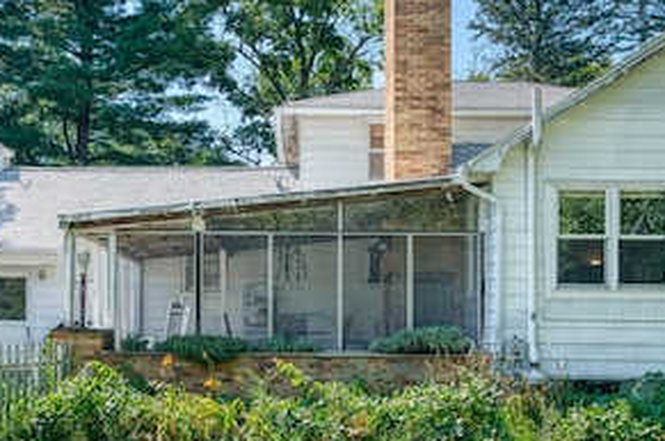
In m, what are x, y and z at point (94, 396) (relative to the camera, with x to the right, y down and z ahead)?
(-2.68, 1.99, 10.75)

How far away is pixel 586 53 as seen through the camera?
49962mm

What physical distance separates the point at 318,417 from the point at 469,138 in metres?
11.1

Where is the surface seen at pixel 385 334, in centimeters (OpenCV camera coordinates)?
(73, 163, 1396)

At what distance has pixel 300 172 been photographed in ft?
69.8

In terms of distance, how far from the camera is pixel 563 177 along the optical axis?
44.4 feet

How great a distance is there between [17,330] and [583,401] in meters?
11.9

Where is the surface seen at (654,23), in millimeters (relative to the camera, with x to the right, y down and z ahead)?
(16356, -10029, 52017)

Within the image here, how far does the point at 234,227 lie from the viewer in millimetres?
14008

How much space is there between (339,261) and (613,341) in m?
3.83

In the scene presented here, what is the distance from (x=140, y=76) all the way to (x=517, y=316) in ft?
83.5

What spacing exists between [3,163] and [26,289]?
21.5 feet

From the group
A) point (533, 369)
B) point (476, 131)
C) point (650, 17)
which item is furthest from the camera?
point (650, 17)

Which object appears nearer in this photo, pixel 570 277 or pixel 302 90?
pixel 570 277

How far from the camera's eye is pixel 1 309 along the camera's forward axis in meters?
19.8

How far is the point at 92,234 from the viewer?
1458 centimetres

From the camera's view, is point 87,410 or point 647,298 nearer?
point 87,410

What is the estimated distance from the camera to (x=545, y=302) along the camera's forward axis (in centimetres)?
1335

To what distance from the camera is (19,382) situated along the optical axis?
11.3 metres

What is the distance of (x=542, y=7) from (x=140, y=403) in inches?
1717

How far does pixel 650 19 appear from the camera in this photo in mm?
52261

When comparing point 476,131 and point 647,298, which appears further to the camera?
point 476,131

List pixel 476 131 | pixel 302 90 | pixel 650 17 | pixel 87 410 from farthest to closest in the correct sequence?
pixel 650 17 > pixel 302 90 > pixel 476 131 > pixel 87 410
